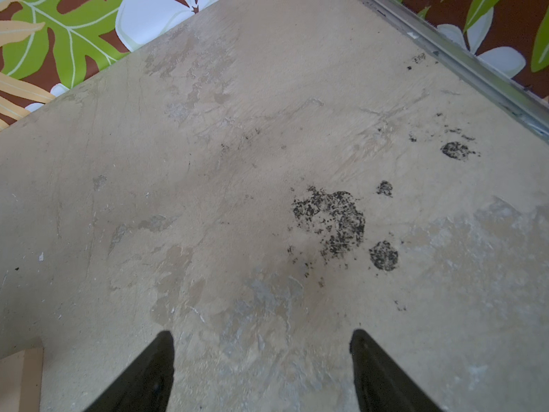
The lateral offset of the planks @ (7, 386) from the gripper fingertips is 0.19 m left.
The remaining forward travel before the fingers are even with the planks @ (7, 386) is 0.04 m.
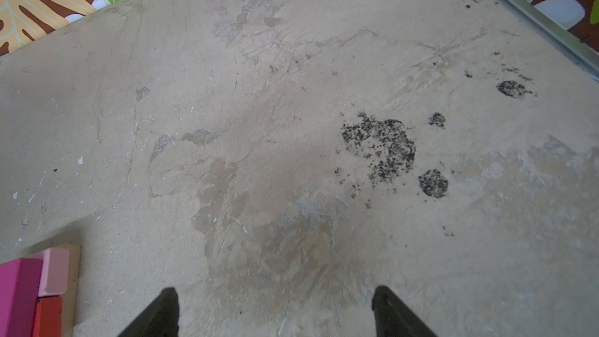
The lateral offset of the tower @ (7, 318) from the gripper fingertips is 0.16 m left.
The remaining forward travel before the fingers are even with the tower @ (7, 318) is 0.03 m.
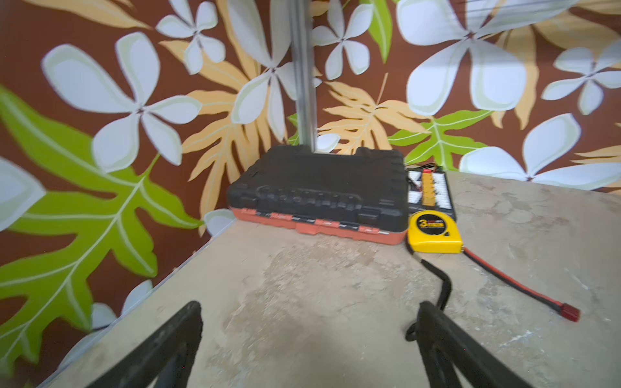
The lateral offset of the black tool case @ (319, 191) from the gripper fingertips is 0.02 m right.
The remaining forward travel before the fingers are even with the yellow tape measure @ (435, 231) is 0.16 m.
